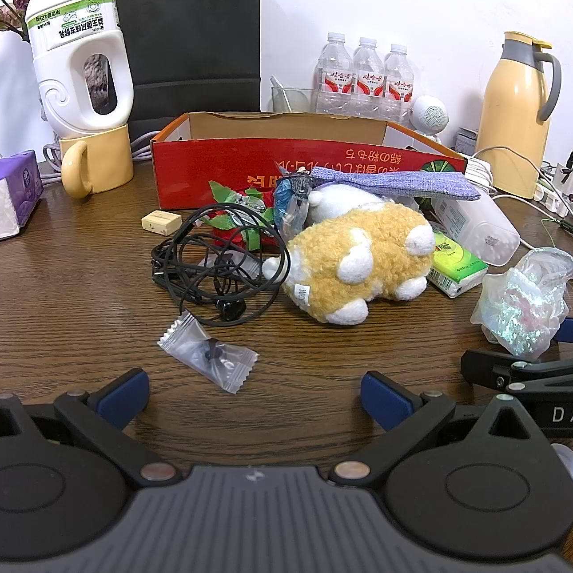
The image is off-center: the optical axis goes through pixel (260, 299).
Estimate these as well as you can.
Find the white detergent bottle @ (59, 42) in the camera frame (x right, y down, z forward) and report its coordinates in cm.
(-22.1, -28.1, 24.0)

What is the position of the yellow mug expressed in the camera frame? Axes: x right, y down, z forward. Answer in cm.
(-19.2, -15.7, 34.4)

Tell me the coordinates of the yellow plush toy in the camera's frame of reference, where the axes are x right, y down, z forward, in cm.
(5.8, -2.1, 16.5)

